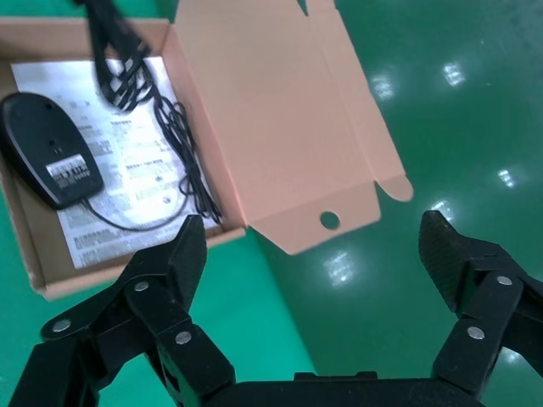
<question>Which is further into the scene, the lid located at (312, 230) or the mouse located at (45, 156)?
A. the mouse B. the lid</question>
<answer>B</answer>
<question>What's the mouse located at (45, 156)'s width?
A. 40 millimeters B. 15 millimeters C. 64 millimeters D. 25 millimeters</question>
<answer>C</answer>
